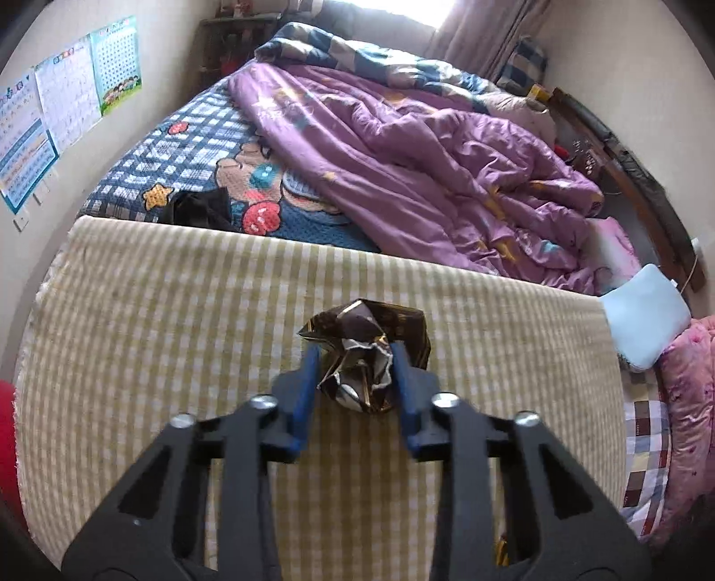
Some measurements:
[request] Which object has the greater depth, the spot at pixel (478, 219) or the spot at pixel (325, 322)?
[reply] The spot at pixel (478, 219) is further.
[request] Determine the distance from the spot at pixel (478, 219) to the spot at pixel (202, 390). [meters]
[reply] Looks like 0.773 meters.
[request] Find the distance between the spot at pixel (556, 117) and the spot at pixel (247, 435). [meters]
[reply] My estimate is 2.203 meters.
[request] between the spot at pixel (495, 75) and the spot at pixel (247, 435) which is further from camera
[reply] The spot at pixel (495, 75) is farther.
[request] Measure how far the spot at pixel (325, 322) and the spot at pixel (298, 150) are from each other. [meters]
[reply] About 0.728 meters.
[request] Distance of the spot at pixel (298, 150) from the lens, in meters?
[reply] Looks like 0.710 meters.
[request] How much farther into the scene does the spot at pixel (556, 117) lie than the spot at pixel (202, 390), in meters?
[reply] Close to 1.162 meters.
